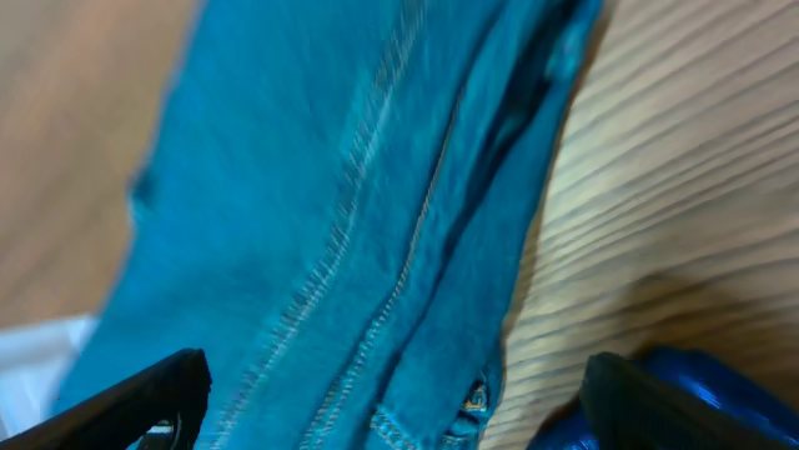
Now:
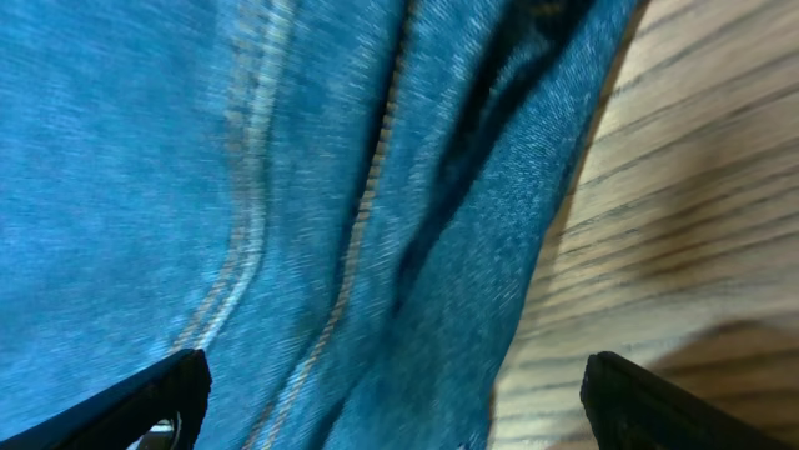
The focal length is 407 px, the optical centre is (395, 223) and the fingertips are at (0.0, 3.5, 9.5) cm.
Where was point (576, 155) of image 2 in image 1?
[547, 173]
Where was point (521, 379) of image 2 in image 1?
[521, 332]
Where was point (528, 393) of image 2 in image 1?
[527, 343]
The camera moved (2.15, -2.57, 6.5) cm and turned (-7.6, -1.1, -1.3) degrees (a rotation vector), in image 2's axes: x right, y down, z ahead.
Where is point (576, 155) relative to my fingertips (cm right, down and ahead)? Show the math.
In image 1: (547, 173)
Lens distortion: small
Corrected for the turn = (547, 173) rotated by (7.6, 1.1, 1.3) degrees = (562, 120)
Shift in y = 120 - 155 = -35 px
Pixels from centre = 120 - 223 = -103 px
Depth = (focal length × move down - pixels from centre × move ahead) / shift = (407 × (-2.57) - (-103) × 6.5) / (-35) = (-1045.99 - (-669.5)) / (-35) = -376.49 / (-35) = 10.8 cm
Right of the camera = (x - centre x) × depth / focal length = (576 - 395) × 10.8 / 407 = 4.8 cm
Down from the camera = (y - centre y) × depth / focal length = (155 - 223) × 10.8 / 407 = -1.8 cm
Offset = (right, down, depth) - fingertips = (4.8, -1.8, 10.8) - (0.0, 3.5, 9.5) = (4.8, -5.3, 1.3) cm
Between the fingers? no
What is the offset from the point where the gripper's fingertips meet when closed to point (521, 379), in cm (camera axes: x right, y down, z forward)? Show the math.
In image 1: (521, 332)
Lens distortion: small
Corrected for the turn = (521, 332) rotated by (7.6, 1.1, 1.3) degrees = (524, 279)
Shift in y = 279 - 379 = -100 px
Pixels from centre = 279 - 223 = 56 px
Depth = (focal length × move down - pixels from centre × move ahead) / shift = (407 × (-2.57) - 56 × 6.5) / (-100) = (-1045.99 - 364) / (-100) = -1409.99 / (-100) = 14.1 cm
Right of the camera = (x - centre x) × depth / focal length = (521 - 395) × 14.1 / 407 = 4.4 cm
Down from the camera = (y - centre y) × depth / focal length = (379 - 223) × 14.1 / 407 = 5.4 cm
Offset = (right, down, depth) - fingertips = (4.4, 5.4, 14.1) - (0.0, 3.5, 9.5) = (4.4, 1.9, 4.6) cm
Between the fingers? no
